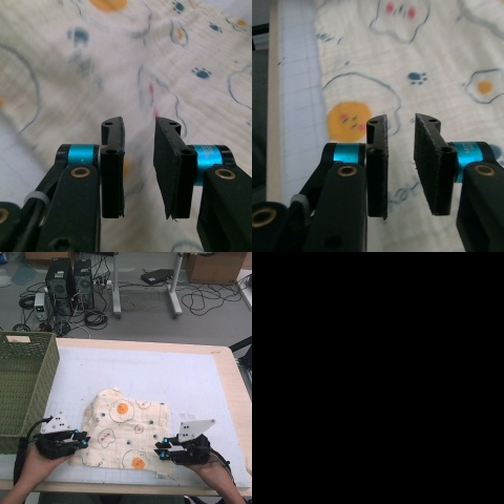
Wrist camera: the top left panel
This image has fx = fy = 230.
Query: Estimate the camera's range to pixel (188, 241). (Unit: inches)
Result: 4.9
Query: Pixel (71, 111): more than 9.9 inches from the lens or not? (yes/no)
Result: No.
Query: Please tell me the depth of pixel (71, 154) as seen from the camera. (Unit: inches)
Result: 3.2
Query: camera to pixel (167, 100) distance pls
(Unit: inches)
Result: 7.2
